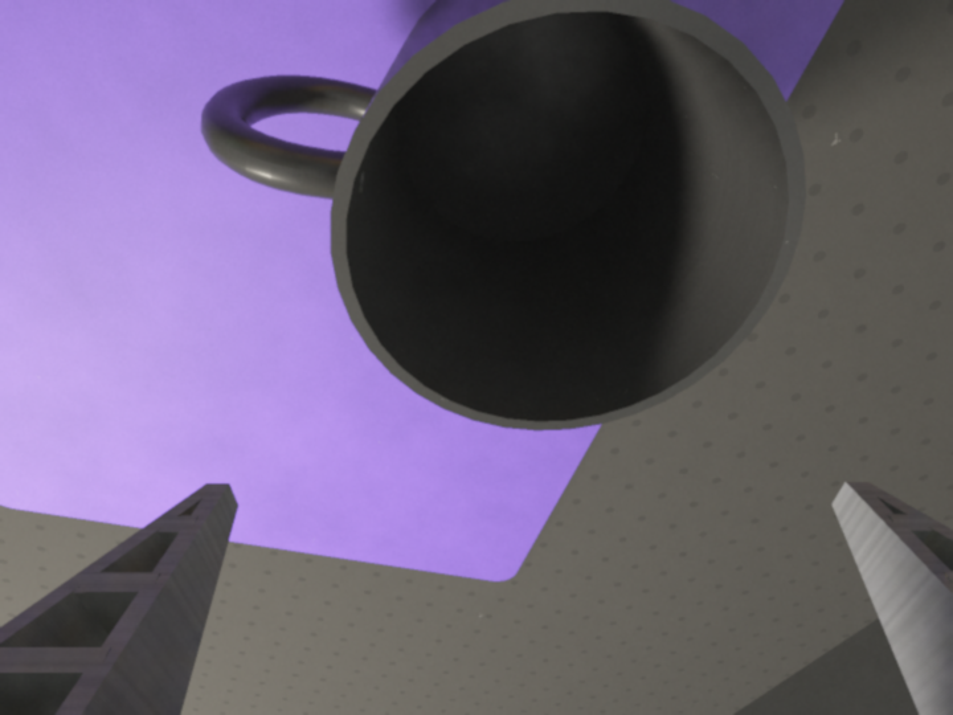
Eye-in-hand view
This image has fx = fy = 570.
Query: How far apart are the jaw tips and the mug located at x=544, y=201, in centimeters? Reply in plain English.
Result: From the end effector fingertips to the mug located at x=544, y=201 it is 13.7 centimetres.
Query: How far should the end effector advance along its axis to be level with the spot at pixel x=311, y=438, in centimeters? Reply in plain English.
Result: The along-axis distance from the fingertips to the spot at pixel x=311, y=438 works out to 13.4 centimetres.
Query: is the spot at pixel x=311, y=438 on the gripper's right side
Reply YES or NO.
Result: NO
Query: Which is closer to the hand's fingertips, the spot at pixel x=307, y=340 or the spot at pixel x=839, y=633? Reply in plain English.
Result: Of the spot at pixel x=307, y=340 and the spot at pixel x=839, y=633, the one the claw is nearest to is the spot at pixel x=307, y=340.
